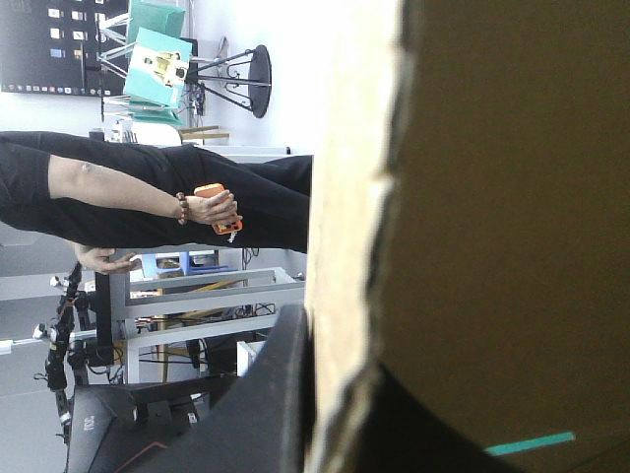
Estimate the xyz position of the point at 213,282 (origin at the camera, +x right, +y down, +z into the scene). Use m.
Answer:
(-0.656, 0.470, 3.260)

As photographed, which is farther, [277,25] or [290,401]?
[277,25]

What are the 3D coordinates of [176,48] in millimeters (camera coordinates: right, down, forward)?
(-950, -1155, 3461)

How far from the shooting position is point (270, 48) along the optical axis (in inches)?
145.18

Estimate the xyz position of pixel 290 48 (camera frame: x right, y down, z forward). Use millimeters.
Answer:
(-140, -1124, 3357)

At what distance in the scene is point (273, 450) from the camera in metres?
0.062

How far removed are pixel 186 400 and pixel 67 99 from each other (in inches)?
146.75

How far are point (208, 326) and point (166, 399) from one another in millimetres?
433

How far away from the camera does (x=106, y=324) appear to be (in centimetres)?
188.0

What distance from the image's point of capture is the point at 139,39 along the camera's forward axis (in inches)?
132.87

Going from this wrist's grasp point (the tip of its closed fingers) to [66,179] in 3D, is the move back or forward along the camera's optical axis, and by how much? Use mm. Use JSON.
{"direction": "forward", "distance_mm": 1093}

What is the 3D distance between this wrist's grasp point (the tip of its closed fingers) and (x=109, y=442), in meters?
1.613

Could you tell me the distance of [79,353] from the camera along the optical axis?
1.897 m

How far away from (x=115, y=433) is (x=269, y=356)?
1.655 metres

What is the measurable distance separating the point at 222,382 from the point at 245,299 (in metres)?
0.601

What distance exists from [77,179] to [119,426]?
0.801 metres

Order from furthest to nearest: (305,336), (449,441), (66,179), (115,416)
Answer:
(115,416) → (66,179) → (305,336) → (449,441)

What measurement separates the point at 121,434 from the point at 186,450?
1669 millimetres

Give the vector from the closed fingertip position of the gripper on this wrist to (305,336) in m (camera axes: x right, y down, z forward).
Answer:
(-0.003, -0.006, -0.019)

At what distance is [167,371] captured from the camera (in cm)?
269.3

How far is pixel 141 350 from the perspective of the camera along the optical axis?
2.140 m

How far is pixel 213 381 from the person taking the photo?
5.449 feet

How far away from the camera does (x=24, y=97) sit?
14.273 ft

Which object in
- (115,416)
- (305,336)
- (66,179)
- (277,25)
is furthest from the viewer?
(277,25)

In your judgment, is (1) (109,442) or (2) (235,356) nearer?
(1) (109,442)

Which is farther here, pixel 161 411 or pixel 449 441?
pixel 161 411

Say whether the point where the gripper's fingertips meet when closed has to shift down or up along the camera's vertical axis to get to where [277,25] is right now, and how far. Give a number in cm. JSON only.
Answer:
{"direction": "up", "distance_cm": 139.3}
